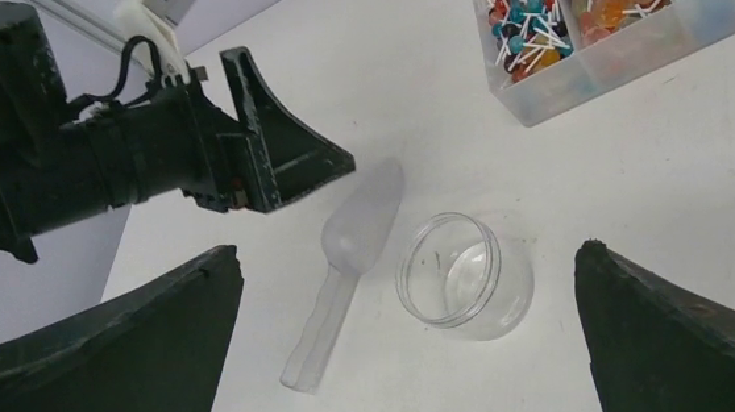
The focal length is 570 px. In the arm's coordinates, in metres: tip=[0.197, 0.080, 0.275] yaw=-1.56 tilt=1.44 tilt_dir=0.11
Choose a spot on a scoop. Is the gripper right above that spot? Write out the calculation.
Scoop: at (357, 227)
Spot straight below the gripper: (678, 397)
Gap right in the image ≈ -0.263 m
Gap up in the image ≈ 0.188 m
Image right, in the arm's axes = (cos(yaw), sin(yaw)) = (cos(-1.56), sin(-1.56)) = (0.011, -1.000)
Image up, in the arm's axes = (-sin(yaw), cos(yaw)) = (1.000, 0.011)
Move = gap right · image right + gap up · image up = -0.263 · (0.011, -1.000) + 0.188 · (1.000, 0.011) = (0.185, 0.265) m
Target = tip + move = (0.197, 0.080) + (0.185, 0.265) = (0.382, 0.345) m
Length of the move = √(0.185² + 0.265²) = 0.323 m
Lined up (within 0.02 m)? 0.323 ≥ 0.02, so no
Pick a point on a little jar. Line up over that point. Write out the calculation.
Little jar: at (465, 274)
Spot straight below the gripper: (678, 397)
Gap right in the image ≈ -0.142 m
Gap up in the image ≈ 0.111 m
Image right, in the arm's axes = (cos(yaw), sin(yaw)) = (cos(-1.56), sin(-1.56)) = (0.011, -1.000)
Image up, in the arm's axes = (-sin(yaw), cos(yaw)) = (1.000, 0.011)
Move = gap right · image right + gap up · image up = -0.142 · (0.011, -1.000) + 0.111 · (1.000, 0.011) = (0.109, 0.143) m
Target = tip + move = (0.197, 0.080) + (0.109, 0.143) = (0.306, 0.223) m
Length of the move = √(0.109² + 0.143²) = 0.180 m
Lined up already (within 0.02 m)? 0.180 ≥ 0.02, so no
